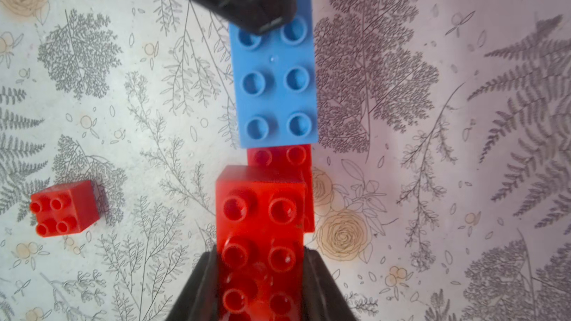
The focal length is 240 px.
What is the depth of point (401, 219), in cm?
17.4
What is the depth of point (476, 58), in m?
0.156
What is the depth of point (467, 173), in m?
0.167
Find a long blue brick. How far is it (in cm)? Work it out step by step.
Pixel: (277, 82)
Opposite edges: (231, 55), (314, 51)
Size in the image = √((314 − 231)² + (55 − 51)²) = 83 px
Real size ≈ 2.9 cm
Depth = focal length × real size / size in the image = 240 × 2.9 / 83 = 8.4 cm
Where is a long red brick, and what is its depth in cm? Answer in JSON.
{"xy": [261, 210], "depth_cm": 7.8}
